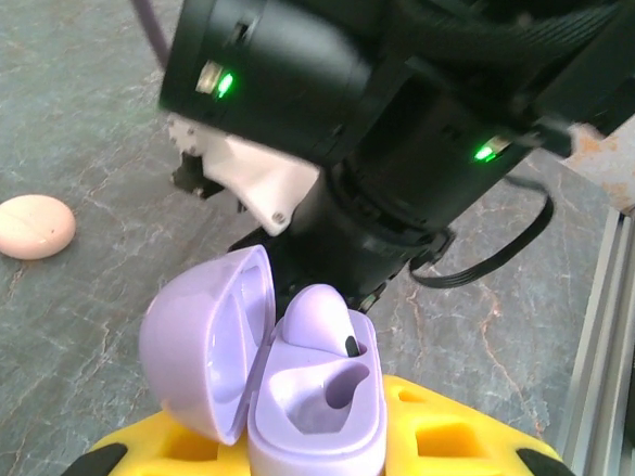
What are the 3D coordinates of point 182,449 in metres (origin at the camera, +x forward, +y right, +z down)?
(0.066, -0.021, 0.033)

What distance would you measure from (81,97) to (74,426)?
11.93 inches

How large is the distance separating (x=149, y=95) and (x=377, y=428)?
1.446 ft

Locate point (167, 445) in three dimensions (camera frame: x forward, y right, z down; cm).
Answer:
(6.4, -2.3, 3.2)

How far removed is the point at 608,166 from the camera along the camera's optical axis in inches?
23.86

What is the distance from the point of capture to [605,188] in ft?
2.04

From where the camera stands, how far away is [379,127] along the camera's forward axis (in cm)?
14.8

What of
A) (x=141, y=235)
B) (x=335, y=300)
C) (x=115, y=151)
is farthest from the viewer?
(x=115, y=151)

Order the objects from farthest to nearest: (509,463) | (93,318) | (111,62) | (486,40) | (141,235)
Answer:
(111,62) > (141,235) > (93,318) > (486,40) > (509,463)

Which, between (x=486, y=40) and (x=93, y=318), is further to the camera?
(x=93, y=318)

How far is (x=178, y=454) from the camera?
0.06 m

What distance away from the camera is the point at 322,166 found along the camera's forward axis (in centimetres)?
14.3

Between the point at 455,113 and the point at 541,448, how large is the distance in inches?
3.79

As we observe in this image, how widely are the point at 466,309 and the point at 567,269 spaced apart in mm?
154

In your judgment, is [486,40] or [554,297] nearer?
[486,40]

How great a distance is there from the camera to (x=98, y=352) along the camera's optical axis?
25.3 cm

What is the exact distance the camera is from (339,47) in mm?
116

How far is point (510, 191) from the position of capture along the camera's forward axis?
1.658 feet

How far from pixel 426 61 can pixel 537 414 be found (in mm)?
298

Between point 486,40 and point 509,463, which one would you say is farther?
point 486,40

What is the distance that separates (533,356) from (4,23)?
59.9cm

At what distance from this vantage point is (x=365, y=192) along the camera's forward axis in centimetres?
16.1

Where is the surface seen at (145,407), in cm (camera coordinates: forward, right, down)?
(24.1, -9.8, 9.7)
